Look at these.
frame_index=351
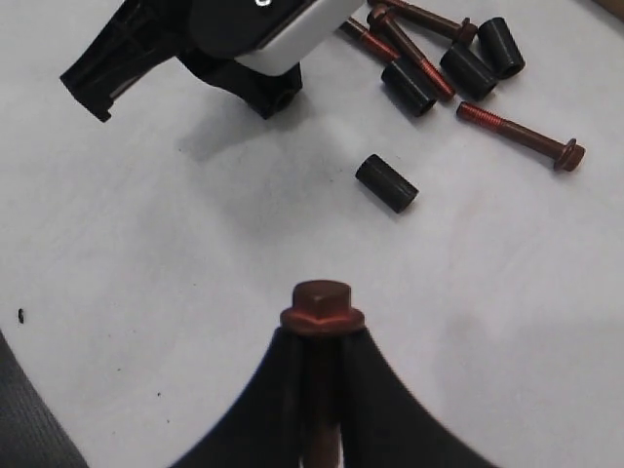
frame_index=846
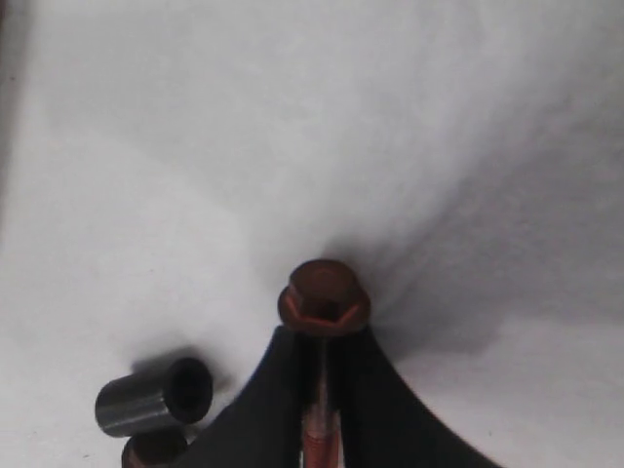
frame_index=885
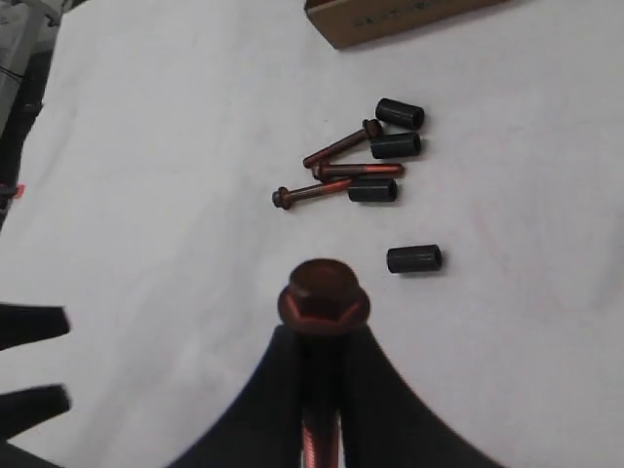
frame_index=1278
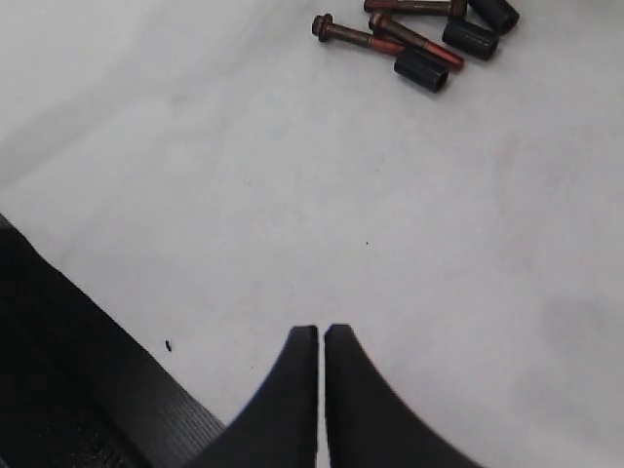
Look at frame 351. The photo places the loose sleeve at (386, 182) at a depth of 26.4 cm.
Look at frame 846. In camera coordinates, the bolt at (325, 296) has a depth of 9.7 cm.
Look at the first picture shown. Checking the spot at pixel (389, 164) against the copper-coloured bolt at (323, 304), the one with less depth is the copper-coloured bolt at (323, 304).
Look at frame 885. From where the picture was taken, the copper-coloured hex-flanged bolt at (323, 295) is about 9.4 cm away.
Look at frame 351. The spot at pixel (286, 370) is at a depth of 9.2 cm.
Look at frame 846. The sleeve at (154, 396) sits 12.6 cm from the camera.
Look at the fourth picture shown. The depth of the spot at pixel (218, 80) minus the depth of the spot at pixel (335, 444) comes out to 28.6 cm.
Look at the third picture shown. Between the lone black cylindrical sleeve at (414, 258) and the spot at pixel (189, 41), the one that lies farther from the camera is the spot at pixel (189, 41).
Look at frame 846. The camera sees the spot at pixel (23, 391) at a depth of 18.1 cm.
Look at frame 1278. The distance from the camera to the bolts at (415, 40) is 33.0 cm.
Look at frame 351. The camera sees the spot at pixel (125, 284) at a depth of 26.6 cm.
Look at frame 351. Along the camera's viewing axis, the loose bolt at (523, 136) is 27.9 cm out.
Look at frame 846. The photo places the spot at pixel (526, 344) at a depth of 10.0 cm.
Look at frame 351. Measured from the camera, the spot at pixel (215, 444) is 7.2 cm away.
